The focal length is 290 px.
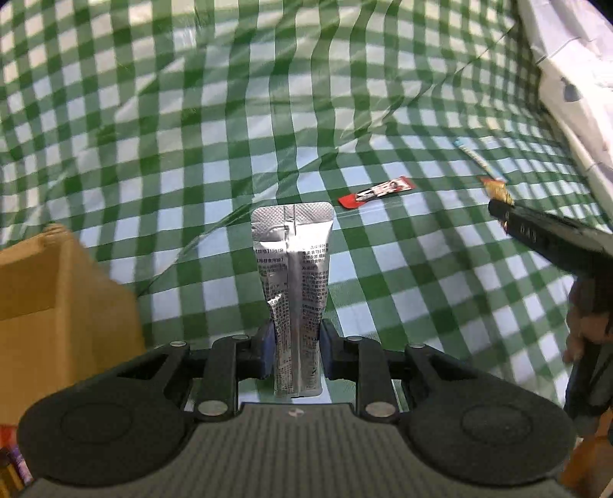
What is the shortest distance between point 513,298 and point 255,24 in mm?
468

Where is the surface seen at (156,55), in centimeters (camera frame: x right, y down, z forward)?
(-19.0, -26.9, 27.7)

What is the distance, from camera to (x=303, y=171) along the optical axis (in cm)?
34.0

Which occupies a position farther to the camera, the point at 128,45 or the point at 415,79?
the point at 415,79

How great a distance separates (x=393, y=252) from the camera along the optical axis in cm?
29.5

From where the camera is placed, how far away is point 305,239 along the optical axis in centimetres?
12.7

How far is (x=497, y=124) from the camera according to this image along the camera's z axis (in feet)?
1.423

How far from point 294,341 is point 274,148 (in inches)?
10.76

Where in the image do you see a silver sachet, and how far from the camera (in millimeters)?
(293, 268), 129 millimeters

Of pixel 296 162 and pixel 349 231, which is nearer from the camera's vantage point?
pixel 349 231

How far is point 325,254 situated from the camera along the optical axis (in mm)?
128

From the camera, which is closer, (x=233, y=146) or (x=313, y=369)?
(x=313, y=369)

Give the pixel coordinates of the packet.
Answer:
[496, 190]

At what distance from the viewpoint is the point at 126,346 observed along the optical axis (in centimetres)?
19.9

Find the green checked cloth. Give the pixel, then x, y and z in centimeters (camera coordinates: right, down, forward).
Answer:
(192, 153), at (-13.6, -13.1, 33.0)

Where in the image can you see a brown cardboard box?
(58,299)

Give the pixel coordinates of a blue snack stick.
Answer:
(479,161)

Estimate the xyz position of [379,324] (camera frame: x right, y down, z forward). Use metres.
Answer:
(0.077, 0.065, 0.257)

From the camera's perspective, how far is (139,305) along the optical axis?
0.260 metres

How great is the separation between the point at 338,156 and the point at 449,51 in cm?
31.6

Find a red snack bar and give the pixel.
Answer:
(377, 190)

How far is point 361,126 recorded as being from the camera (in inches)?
14.51

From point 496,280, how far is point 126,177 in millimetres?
477
